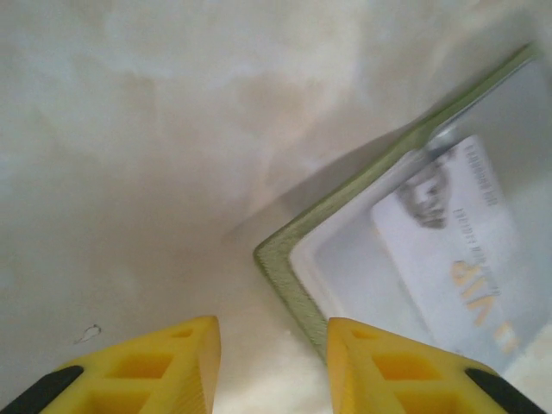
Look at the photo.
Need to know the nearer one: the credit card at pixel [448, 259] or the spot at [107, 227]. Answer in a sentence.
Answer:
Comparing how far the credit card at pixel [448, 259] and the spot at [107, 227] are from the camera, the nearer is the spot at [107, 227].
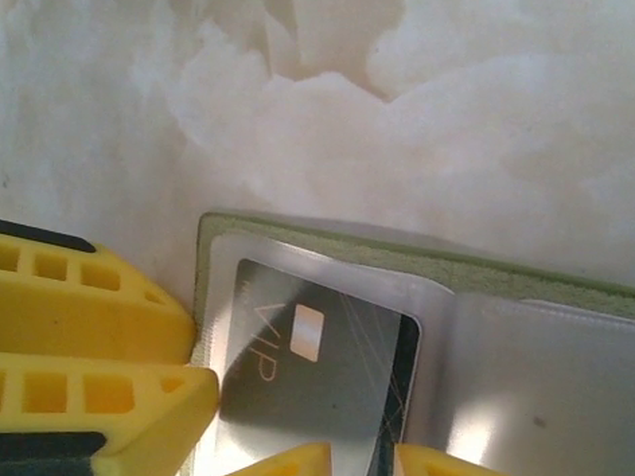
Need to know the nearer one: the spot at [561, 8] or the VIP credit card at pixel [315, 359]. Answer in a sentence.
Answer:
Comparing how far the spot at [561, 8] and the VIP credit card at pixel [315, 359] are from the camera, the nearer is the spot at [561, 8].
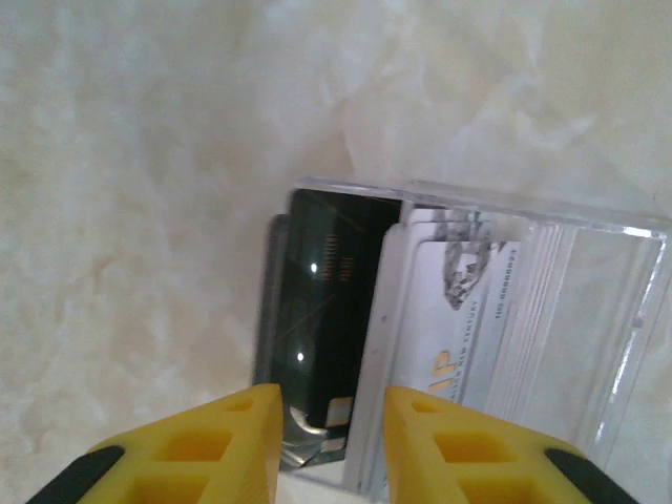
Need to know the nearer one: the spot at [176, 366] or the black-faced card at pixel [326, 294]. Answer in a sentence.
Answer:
Comparing how far the spot at [176, 366] and the black-faced card at pixel [326, 294] are from the camera, the nearer is the black-faced card at pixel [326, 294].
